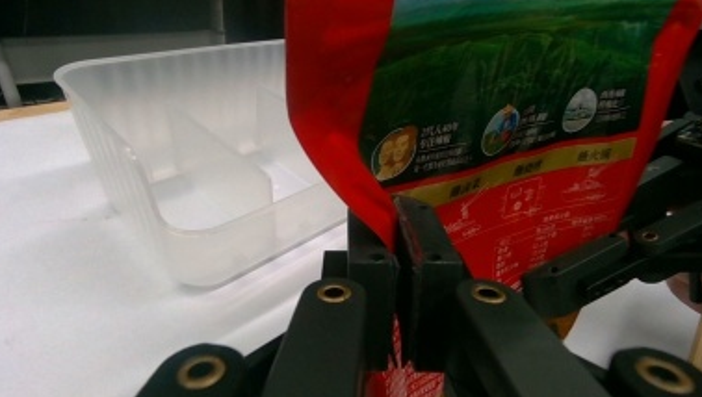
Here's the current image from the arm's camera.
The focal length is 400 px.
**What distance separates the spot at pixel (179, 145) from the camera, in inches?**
about 11.6 in

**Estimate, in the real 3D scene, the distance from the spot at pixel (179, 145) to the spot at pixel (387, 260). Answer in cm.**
about 25.8 cm

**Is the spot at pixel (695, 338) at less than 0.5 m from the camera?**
yes

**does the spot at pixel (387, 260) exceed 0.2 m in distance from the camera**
no

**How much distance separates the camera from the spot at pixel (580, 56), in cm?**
about 12.2 cm

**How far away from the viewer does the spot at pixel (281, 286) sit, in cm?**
about 23.9 cm

